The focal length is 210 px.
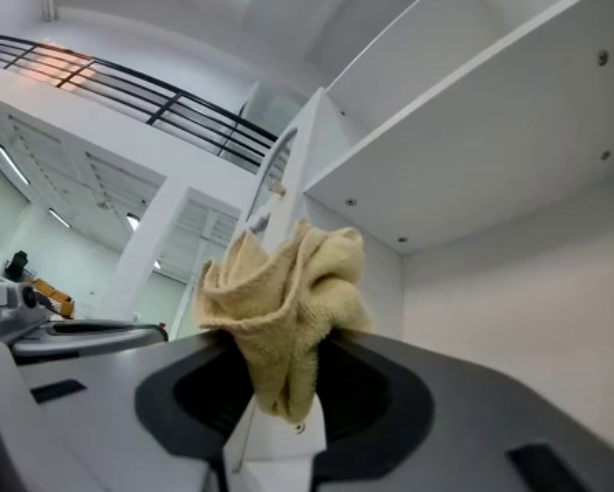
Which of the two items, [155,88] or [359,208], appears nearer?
[359,208]

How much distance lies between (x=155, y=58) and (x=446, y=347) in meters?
4.27

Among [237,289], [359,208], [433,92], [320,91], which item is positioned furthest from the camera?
[320,91]

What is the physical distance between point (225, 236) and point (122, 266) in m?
1.52

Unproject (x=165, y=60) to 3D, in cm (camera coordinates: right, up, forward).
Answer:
(-218.3, 284.6, 202.1)

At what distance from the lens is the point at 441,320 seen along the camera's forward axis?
0.928 ft

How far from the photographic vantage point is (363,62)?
32.2cm

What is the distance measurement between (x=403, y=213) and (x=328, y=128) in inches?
8.67

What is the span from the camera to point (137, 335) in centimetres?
11.1

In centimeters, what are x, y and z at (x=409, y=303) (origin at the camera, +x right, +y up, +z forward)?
(17.7, -10.2, 33.9)

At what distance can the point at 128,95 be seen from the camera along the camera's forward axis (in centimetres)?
168.0

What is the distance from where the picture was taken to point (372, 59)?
313 millimetres

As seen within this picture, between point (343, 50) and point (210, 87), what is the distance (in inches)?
85.22

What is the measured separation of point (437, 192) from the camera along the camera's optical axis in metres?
0.22

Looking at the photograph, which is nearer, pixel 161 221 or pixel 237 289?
pixel 237 289

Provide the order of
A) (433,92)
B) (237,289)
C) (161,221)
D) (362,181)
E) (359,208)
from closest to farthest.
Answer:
1. (237,289)
2. (433,92)
3. (362,181)
4. (359,208)
5. (161,221)

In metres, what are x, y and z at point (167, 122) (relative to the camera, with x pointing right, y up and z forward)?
(-1.628, 1.428, 1.850)

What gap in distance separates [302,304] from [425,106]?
182 mm

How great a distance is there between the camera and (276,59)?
240.3 cm

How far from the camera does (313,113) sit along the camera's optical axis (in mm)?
352

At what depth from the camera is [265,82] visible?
2.78 metres

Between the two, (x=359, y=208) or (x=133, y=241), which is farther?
(x=133, y=241)

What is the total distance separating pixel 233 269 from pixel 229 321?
0.94 inches
